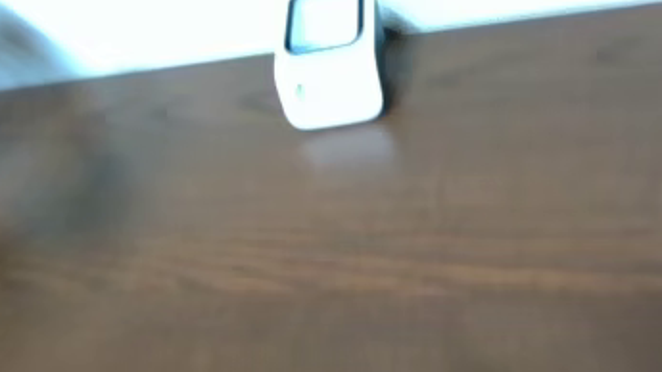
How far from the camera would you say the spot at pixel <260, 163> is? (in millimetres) ~537 millimetres
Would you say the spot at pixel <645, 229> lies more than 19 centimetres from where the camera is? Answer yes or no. Yes
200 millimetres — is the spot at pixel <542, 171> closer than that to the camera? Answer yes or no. No
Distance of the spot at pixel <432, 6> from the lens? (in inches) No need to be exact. ~25 inches
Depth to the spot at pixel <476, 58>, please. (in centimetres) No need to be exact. ~57 centimetres
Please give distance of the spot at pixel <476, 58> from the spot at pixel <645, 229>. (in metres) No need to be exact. ~0.26 metres
